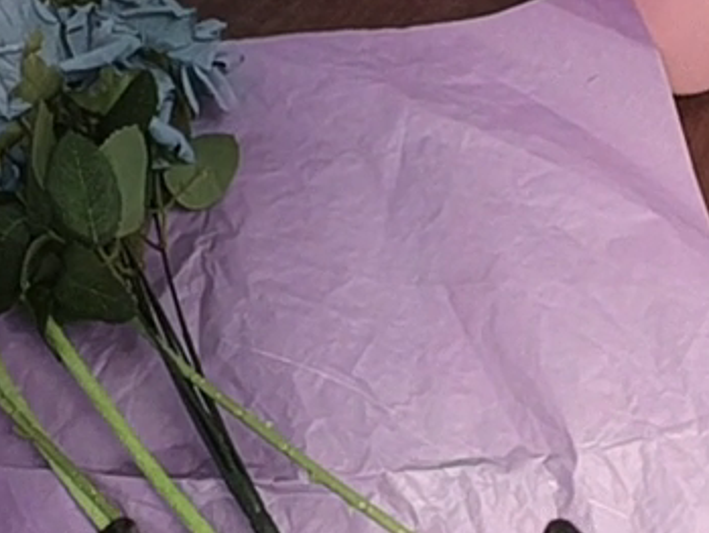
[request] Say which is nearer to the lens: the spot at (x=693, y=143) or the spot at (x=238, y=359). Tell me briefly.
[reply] The spot at (x=238, y=359), it seems.
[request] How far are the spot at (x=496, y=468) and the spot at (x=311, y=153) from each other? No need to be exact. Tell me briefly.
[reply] roughly 0.19 m
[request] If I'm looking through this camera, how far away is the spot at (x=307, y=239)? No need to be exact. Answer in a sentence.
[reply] The spot at (x=307, y=239) sits about 0.33 m away.
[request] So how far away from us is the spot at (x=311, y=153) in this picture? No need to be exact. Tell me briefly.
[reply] Roughly 0.36 m.
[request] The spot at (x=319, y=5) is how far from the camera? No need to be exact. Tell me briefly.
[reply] 0.43 m.
